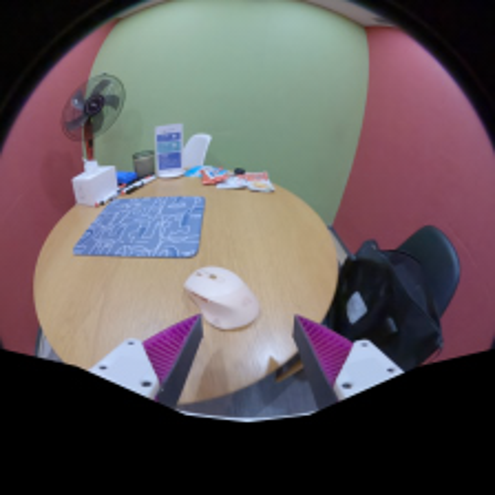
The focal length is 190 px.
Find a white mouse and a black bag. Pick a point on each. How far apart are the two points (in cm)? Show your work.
White mouse: pixel (222, 297), depth ≈ 22.8 cm
Black bag: pixel (383, 297), depth ≈ 36.6 cm
Difference across the image ≈ 36.0 cm
Depth difference = 36.6 − 22.8 = 13.8 cm
Total distance = √(difference across the image² + depth difference²) = √(36.0² + 13.8²) = 38.6 cm
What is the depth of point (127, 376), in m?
0.06
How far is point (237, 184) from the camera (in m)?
0.61
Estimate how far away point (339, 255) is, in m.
1.58
